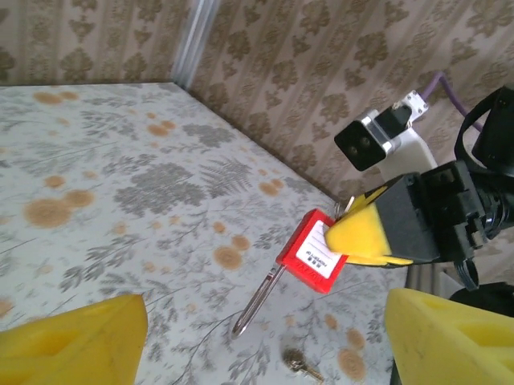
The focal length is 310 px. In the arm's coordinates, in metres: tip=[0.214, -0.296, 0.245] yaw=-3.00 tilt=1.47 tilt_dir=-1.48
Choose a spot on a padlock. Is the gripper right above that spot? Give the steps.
Padlock: at (314, 257)
Where the gripper would land: below the image
Error right in the image ≈ 0.060 m
Error up in the image ≈ 0.092 m
Image right, in the arm's axes = (cos(yaw), sin(yaw)) = (cos(-3.00), sin(-3.00)) = (-0.990, -0.141)
Image up, in the arm's axes = (-sin(yaw), cos(yaw)) = (0.141, -0.990)
Move = error right · image right + error up · image up = 0.060 · (-0.990, -0.141) + 0.092 · (0.141, -0.990) = (-0.046, -0.100) m
Goal = tip + move = (0.214, -0.296) + (-0.046, -0.100) = (0.168, -0.396) m
Length of the move = √((-0.046)² + (-0.100)²) = 0.110 m
Lined up (within 0.02 m)? 0.110 ≥ 0.02, so no
